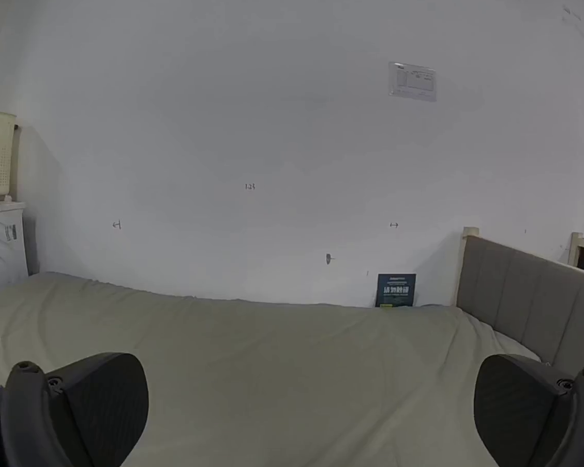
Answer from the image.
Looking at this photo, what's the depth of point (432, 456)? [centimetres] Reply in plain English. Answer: From the lens, point (432, 456) is about 39.1 cm away.
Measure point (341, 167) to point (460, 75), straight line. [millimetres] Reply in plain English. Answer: The distance from point (341, 167) to point (460, 75) is 702 mm.
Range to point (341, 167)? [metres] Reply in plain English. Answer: Point (341, 167) appears at a camera distance of 1.154 m.
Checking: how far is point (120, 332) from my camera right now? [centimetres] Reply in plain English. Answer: The camera is separated from point (120, 332) by 76.4 cm.
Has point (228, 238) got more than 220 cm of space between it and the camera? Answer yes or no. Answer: no
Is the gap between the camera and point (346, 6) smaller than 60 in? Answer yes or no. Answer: yes
